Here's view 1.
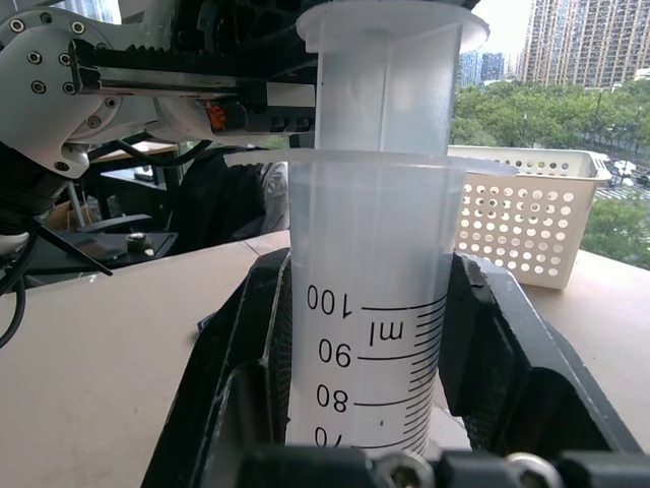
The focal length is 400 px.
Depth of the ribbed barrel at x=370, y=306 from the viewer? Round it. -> 8 centimeters.
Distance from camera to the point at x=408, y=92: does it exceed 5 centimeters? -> Yes.
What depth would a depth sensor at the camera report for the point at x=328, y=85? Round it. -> 8 centimeters.
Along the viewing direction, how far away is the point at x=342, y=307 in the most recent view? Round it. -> 8 centimeters.
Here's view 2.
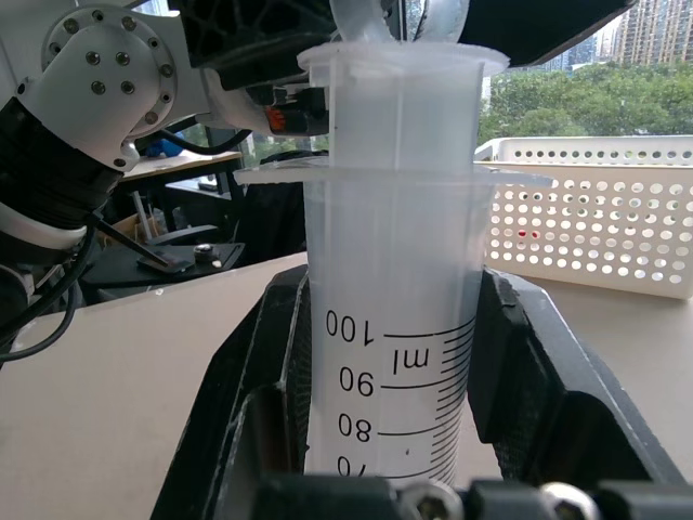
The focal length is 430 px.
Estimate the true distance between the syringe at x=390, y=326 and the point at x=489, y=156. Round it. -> 51 centimeters.
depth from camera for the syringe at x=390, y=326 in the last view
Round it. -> 8 centimeters.
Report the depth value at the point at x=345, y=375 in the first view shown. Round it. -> 8 centimeters.
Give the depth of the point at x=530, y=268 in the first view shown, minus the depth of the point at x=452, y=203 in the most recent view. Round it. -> 34 centimeters.
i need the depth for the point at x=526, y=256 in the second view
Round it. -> 43 centimeters.
